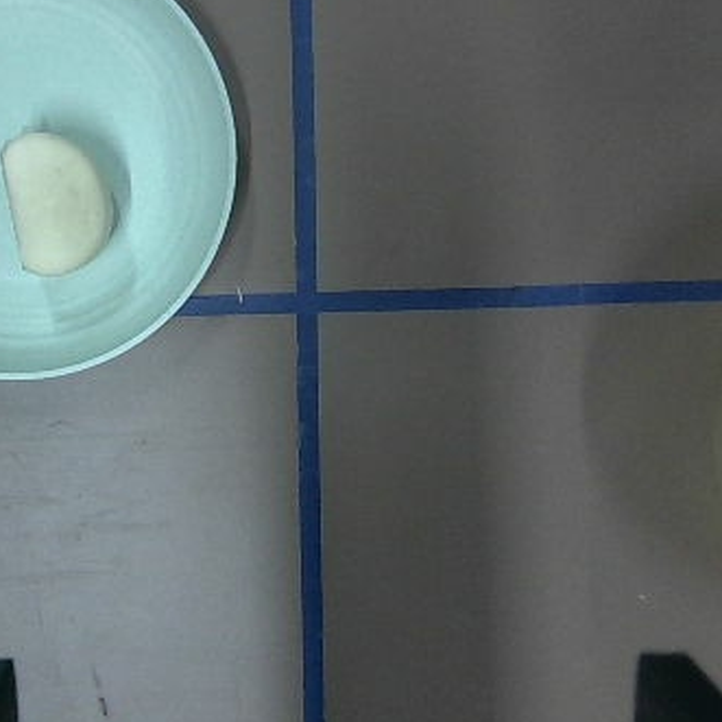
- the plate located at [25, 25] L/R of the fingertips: Left.
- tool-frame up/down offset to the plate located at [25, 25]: Up 6 in.
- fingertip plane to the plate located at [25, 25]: 13 in.
